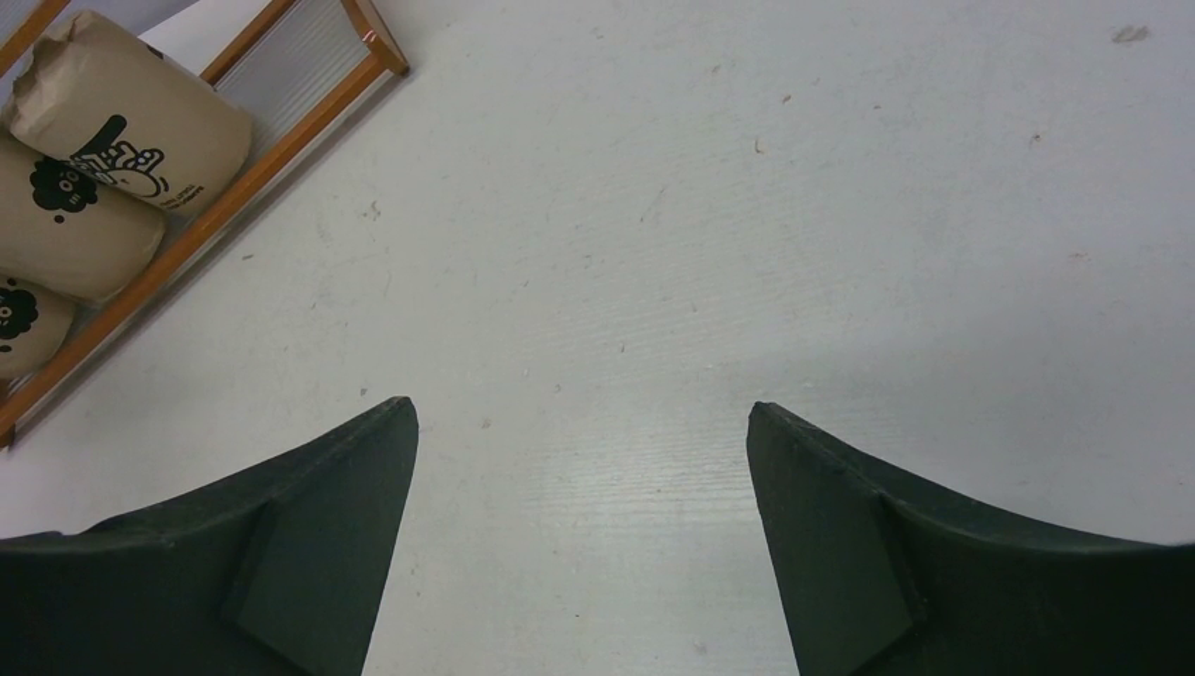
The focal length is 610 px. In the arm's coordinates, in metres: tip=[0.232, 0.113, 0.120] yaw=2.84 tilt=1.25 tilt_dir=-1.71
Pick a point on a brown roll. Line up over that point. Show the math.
Brown roll: at (110, 109)
Where the gripper would land: (716, 472)
Gap right in the picture ≈ -0.353 m
Gap up in the picture ≈ 0.236 m
Picture right, in the arm's axes = (cos(yaw), sin(yaw)) = (cos(2.84), sin(2.84)) = (-0.955, 0.297)
Picture up, in the arm's axes = (-sin(yaw), cos(yaw)) = (-0.297, -0.955)
Move = gap right × picture right + gap up × picture up = -0.353 × (-0.955, 0.297) + 0.236 × (-0.297, -0.955) = (0.267, -0.330) m
New position = tip + move = (0.232, 0.113) + (0.267, -0.330) = (0.499, -0.217) m
Length of the move = √(0.267² + (-0.330)²) = 0.424 m
Lined up before moving (within 0.02 m)? 0.424 ≥ 0.02, so no
